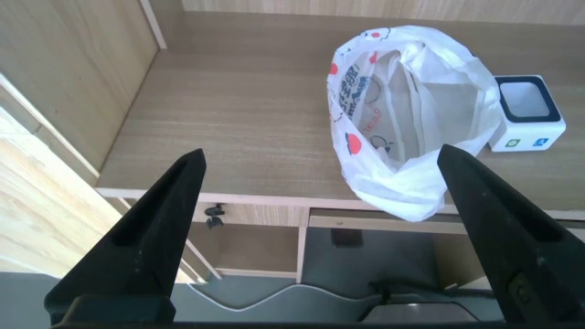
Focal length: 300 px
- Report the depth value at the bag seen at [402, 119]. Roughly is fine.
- The bag seen at [402, 119] sits about 50 cm away.
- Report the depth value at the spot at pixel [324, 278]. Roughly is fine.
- The spot at pixel [324, 278] sits about 103 cm away.
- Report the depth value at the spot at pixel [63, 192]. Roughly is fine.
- The spot at pixel [63, 192] sits about 45 cm away.
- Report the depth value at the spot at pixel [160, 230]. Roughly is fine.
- The spot at pixel [160, 230] sits about 9 cm away.
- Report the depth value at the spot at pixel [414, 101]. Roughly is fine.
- The spot at pixel [414, 101] sits about 52 cm away.
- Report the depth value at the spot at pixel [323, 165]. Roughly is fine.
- The spot at pixel [323, 165] sits about 45 cm away.
